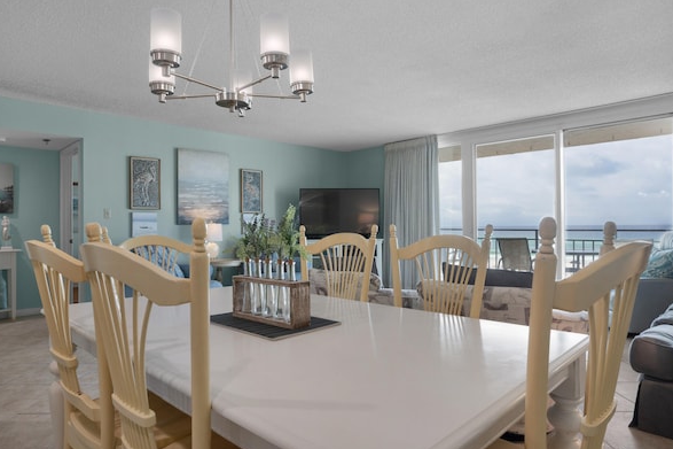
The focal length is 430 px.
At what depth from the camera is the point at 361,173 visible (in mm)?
7480

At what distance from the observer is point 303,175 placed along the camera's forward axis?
7057 millimetres

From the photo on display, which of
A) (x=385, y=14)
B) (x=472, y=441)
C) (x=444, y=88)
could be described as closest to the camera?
(x=472, y=441)

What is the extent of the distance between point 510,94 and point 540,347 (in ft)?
13.5

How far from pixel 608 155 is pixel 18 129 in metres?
8.40

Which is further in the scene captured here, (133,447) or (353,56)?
(353,56)

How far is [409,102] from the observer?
4.57 meters

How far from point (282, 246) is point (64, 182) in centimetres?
567

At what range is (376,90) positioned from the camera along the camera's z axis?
413 centimetres

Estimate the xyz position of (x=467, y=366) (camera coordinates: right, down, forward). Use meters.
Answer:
(0.31, 0.34, 1.04)

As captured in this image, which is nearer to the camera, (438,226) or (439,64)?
(439,64)

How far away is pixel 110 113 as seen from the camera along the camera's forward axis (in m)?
4.88

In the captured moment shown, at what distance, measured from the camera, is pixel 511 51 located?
320 centimetres

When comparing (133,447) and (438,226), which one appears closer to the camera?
(133,447)

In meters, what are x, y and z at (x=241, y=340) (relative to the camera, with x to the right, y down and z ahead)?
(-0.28, 0.34, 1.27)

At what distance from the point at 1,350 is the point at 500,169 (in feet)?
20.9

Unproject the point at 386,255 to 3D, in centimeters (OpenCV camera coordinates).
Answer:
(80, 49, 684)

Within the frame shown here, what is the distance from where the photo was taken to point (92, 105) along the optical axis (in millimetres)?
4535

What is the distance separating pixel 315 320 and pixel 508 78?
10.6 feet

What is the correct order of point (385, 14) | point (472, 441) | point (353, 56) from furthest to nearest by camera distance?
1. point (353, 56)
2. point (385, 14)
3. point (472, 441)

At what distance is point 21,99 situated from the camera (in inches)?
169

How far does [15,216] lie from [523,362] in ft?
21.0

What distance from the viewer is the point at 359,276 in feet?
7.62
